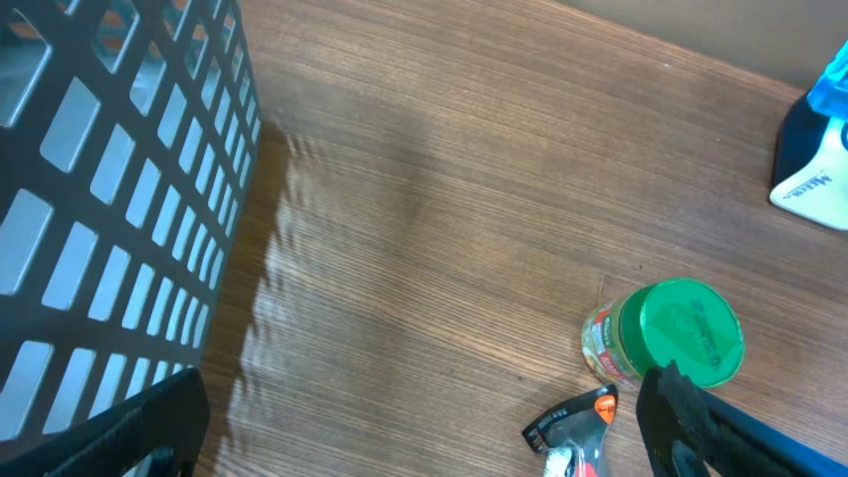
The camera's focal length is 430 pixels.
Question: Which way should the end effector shift to line up with the blue-grey basket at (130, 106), left or right?
Answer: Left for the blue-grey basket.

Question: Would a 20 cm advance of the TCP along its approach vector fall short of the blue-grey basket?
Answer: No

Question: To aim straight at the blue-grey basket, how far up or down in the gripper's own frame should the gripper travel?
Answer: The blue-grey basket is 4.8 cm up.

